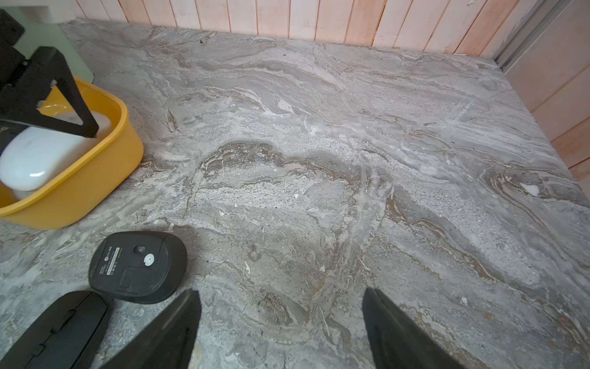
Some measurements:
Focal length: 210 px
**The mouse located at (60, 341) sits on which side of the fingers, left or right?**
Pretty sure it's left.

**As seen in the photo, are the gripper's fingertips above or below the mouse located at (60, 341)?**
In the photo, the gripper's fingertips are above the mouse located at (60, 341).

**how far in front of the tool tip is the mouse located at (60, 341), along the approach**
About 33 millimetres, forward only.

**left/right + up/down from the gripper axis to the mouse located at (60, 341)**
Shift 185 millimetres to the left and 99 millimetres down.

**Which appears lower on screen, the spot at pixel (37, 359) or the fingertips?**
The spot at pixel (37, 359) is lower in the frame.

